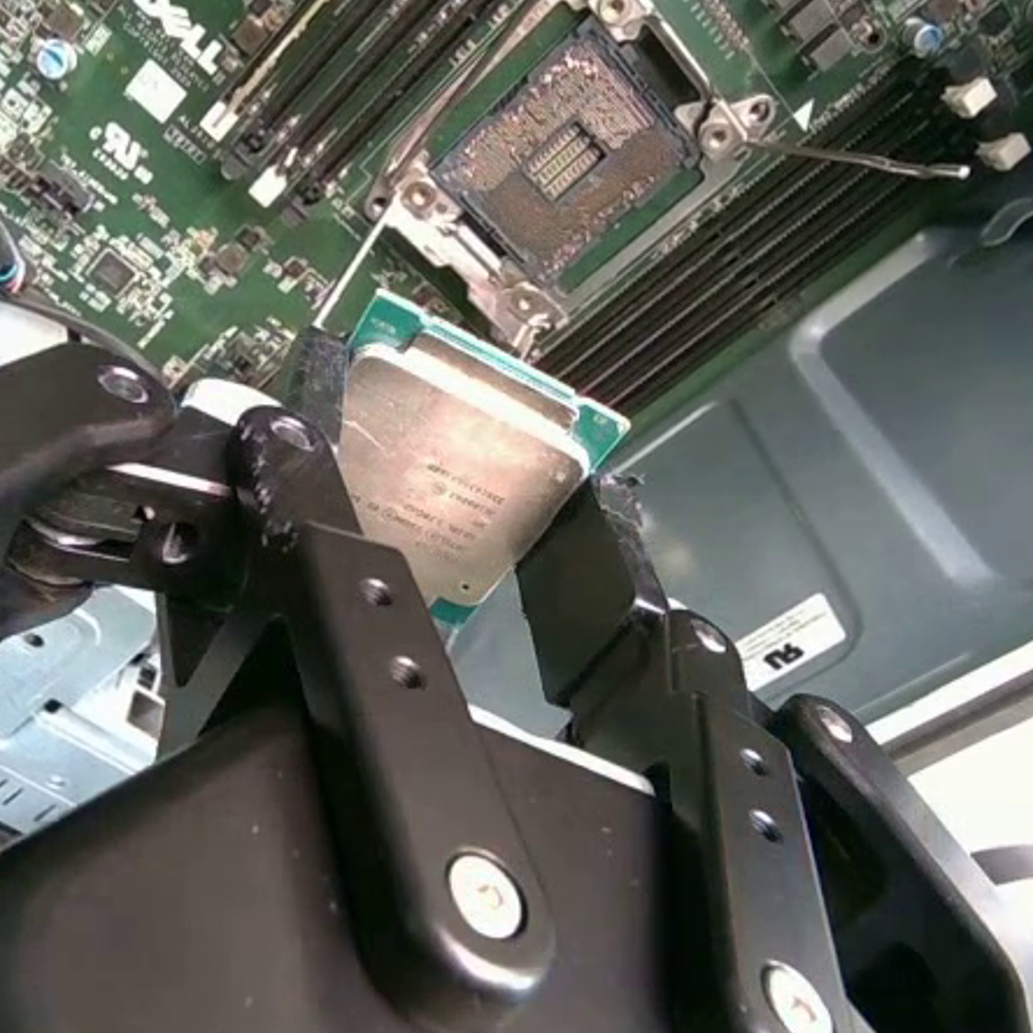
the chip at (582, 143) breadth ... 5.8 centimeters.
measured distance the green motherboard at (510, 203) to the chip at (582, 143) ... 2.6 centimeters.
